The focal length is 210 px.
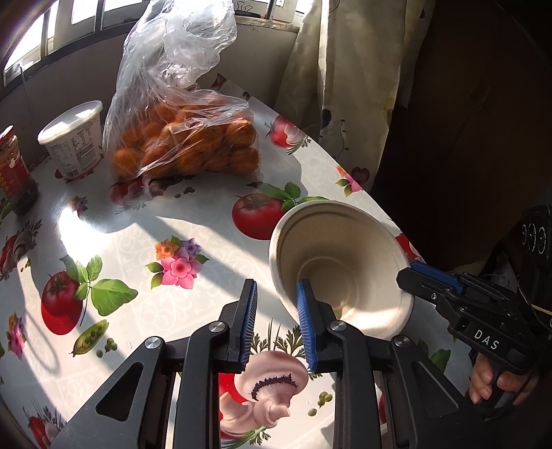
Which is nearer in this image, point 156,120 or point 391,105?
point 156,120

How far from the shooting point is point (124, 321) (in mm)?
133

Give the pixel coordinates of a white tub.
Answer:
[74,138]

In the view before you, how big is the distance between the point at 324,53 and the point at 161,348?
19.06 inches

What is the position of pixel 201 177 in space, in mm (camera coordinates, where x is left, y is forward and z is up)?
(91, 248, 68)

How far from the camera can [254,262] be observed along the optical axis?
195mm

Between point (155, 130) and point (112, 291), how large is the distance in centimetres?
18.4

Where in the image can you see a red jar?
[16,176]

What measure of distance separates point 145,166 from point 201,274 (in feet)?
0.477

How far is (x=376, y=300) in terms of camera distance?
0.169m

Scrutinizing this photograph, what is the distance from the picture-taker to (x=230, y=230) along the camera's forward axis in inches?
8.31

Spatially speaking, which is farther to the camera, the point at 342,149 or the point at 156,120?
the point at 342,149

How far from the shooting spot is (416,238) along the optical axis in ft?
2.594

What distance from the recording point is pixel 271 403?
0.124 metres

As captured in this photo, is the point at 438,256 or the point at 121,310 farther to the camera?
the point at 438,256

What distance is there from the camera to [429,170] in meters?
0.644

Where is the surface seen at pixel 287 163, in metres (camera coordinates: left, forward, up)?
(-0.018, 0.289, 0.096)

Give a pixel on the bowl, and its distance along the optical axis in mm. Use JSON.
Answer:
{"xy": [340, 273], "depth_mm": 200}

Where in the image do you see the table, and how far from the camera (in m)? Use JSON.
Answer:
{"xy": [145, 242], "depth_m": 0.181}

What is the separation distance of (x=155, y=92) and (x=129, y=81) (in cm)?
3.8

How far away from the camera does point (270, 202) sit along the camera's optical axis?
0.245 m
